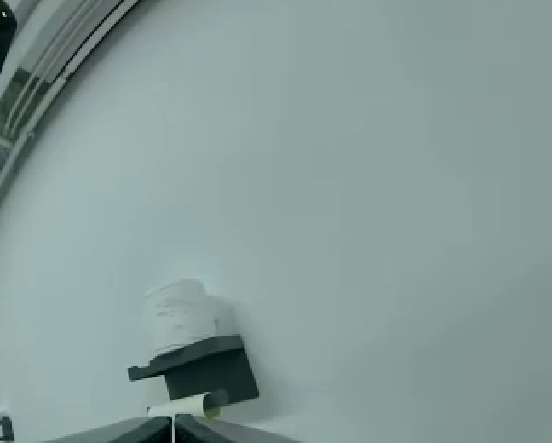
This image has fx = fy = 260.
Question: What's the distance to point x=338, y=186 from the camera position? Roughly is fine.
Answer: The depth is 41 cm.

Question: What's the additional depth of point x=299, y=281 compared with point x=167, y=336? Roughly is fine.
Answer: 9 cm.

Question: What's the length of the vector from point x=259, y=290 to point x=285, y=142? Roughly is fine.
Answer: Approximately 26 cm.

